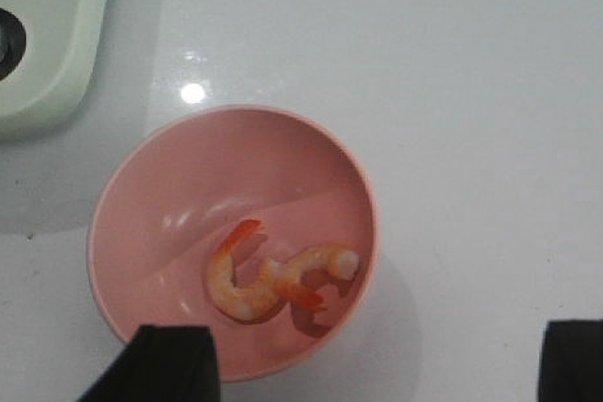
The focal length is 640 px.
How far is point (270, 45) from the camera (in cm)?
41.3
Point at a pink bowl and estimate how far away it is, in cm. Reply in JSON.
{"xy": [219, 166], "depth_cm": 34.8}
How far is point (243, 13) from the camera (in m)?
0.421
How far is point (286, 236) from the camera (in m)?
0.357
